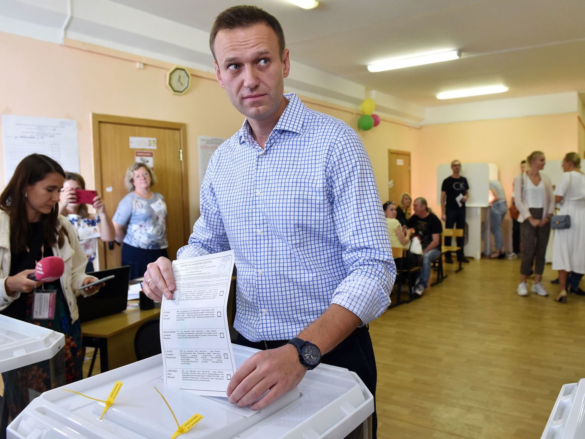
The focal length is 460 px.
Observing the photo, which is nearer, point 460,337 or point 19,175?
point 19,175

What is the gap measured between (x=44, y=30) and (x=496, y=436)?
4403 millimetres

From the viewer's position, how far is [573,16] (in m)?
4.90

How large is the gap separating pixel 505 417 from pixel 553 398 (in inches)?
19.2

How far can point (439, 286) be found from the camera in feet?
21.5

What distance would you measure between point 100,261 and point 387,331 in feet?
9.38

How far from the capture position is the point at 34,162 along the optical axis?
2.23 meters

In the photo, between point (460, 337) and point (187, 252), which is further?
point (460, 337)

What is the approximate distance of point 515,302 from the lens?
18.2 feet

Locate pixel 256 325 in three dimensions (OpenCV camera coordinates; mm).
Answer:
(-93, 272, 1174)

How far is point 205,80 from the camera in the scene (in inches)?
206

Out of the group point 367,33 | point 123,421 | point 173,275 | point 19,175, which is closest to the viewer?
point 123,421

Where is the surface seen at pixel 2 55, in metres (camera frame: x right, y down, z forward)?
(-2.23, -1.26, 3.52)

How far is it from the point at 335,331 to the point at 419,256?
524 cm

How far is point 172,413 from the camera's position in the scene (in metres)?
0.80

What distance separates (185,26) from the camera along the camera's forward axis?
4786 millimetres

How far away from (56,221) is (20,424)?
5.42ft

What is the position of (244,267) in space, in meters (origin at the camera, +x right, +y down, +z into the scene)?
(-0.13, 0.13, 1.21)

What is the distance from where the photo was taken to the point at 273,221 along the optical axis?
112 centimetres

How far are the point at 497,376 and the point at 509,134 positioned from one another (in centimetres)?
730

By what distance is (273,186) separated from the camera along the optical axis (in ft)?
3.73

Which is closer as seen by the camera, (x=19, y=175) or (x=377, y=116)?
(x=19, y=175)

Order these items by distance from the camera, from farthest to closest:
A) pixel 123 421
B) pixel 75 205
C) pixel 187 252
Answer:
1. pixel 75 205
2. pixel 187 252
3. pixel 123 421
